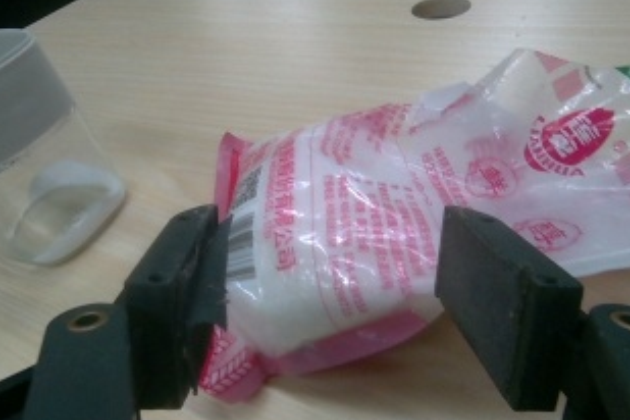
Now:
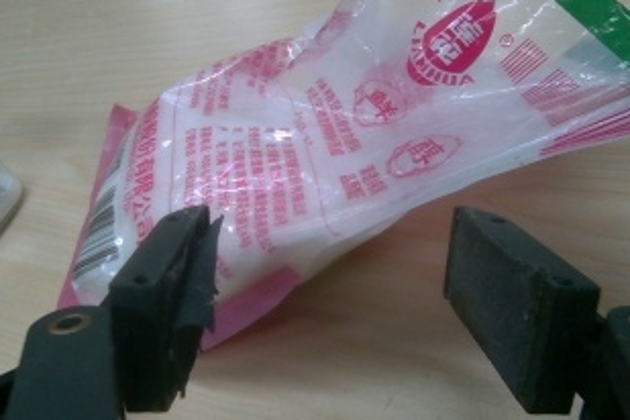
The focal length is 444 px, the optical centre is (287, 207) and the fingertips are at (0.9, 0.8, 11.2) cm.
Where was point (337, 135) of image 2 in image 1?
[452, 200]
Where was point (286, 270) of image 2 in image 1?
[411, 314]
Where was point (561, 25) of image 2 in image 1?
out of view
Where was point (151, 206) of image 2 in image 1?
[294, 238]
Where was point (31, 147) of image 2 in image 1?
[130, 154]
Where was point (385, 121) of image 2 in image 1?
[495, 195]
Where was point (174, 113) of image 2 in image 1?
[310, 157]
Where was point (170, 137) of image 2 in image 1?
[307, 179]
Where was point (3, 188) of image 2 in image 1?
[109, 189]
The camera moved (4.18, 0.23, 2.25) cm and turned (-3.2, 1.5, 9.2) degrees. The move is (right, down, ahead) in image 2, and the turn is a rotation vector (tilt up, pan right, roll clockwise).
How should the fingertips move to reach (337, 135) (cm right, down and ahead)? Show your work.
Match in image 1: (452, 200)
Lens distortion: small
Without the rotation = (452, 200) rotated by (3.2, -1.5, -9.2) degrees = (434, 150)
Parallax in x = 434 − 337 = 97 px
Pixels from centre = 434 − 287 = 147 px
Depth = (focal length × move right − pixels from centre × move ahead) / parallax = (444 × 4.18 − 147 × 2.25) / 97 = (1855.92 − 330.75) / 97 = 1525.17 / 97 = 15.7 cm
Right of the camera = (x − centre x) × depth / focal length = (337 − 287) × 15.7 / 444 = 1.8 cm
Down from the camera = (y − centre y) × depth / focal length = (135 − 207) × 15.7 / 444 = -2.5 cm
Offset = (right, down, depth) − fingertips = (1.8, -2.5, 15.7) − (0.9, 0.8, 11.2) = (0.9, -3.3, 4.5) cm
Between the fingers? no
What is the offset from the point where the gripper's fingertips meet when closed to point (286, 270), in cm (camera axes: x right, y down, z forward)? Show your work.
Match in image 1: (411, 314)
Lens distortion: small
Without the rotation = (411, 314) rotated by (3.2, -1.5, -9.2) degrees = (411, 268)
Parallax in x = 411 − 286 = 125 px
Pixels from centre = 411 − 287 = 124 px
Depth = (focal length × move right − pixels from centre × move ahead) / parallax = (444 × 4.18 − 124 × 2.25) / 125 = (1855.92 − 279) / 125 = 1576.92 / 125 = 12.6 cm
Right of the camera = (x − centre x) × depth / focal length = (286 − 287) × 12.6 / 444 = 0.0 cm
Down from the camera = (y − centre y) × depth / focal length = (270 − 207) × 12.6 / 444 = 1.8 cm
Offset = (right, down, depth) − fingertips = (0.0, 1.8, 12.6) − (0.9, 0.8, 11.2) = (-0.9, 1.0, 1.4) cm
Between the fingers? maybe
